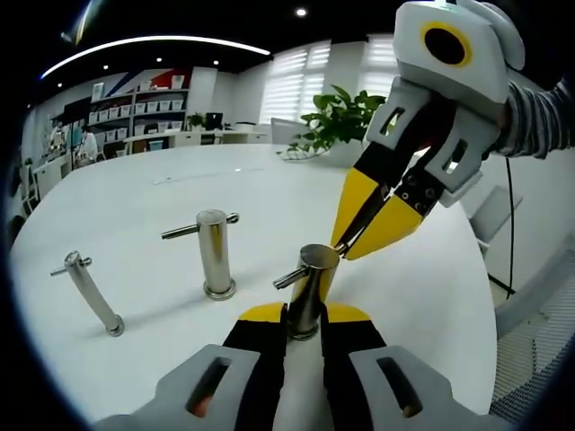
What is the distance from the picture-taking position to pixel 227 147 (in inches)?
33.16

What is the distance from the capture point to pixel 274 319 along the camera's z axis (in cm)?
8.5

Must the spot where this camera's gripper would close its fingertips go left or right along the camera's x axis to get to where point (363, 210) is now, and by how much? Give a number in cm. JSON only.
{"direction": "right", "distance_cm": 3.2}

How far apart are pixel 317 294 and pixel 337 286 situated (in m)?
0.07

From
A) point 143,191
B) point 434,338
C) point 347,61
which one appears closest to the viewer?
point 434,338

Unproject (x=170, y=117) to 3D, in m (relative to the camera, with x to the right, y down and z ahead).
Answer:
(-3.160, -2.492, 3.322)

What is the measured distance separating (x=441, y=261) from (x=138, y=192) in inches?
20.47

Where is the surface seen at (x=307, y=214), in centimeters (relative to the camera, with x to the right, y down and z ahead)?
(1.1, -0.9, 28.6)

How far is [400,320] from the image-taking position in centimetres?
12.8

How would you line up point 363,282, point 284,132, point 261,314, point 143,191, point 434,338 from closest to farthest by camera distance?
1. point 261,314
2. point 434,338
3. point 363,282
4. point 143,191
5. point 284,132

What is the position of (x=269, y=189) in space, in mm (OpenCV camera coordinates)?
(-61, -59, 360)

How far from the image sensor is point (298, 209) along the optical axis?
29.4cm

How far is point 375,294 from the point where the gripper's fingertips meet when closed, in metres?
0.08

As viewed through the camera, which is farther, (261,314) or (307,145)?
(307,145)

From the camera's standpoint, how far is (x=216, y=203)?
0.879 ft

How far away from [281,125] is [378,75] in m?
1.90

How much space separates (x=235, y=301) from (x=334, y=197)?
11.56 inches

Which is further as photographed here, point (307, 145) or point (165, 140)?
point (165, 140)

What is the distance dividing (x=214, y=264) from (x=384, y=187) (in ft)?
0.38

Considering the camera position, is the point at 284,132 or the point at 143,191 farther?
the point at 284,132

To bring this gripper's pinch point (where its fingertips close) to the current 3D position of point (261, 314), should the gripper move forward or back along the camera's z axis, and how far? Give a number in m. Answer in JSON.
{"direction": "back", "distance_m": 0.028}

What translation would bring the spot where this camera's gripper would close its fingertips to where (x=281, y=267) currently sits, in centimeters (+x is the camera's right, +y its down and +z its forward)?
(-2.1, -1.5, 5.6)

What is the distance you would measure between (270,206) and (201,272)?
0.16 meters

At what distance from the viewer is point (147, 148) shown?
9.960ft

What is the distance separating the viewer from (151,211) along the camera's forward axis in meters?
0.21

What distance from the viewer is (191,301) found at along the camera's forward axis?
0.12m

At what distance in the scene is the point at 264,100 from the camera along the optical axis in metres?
3.67
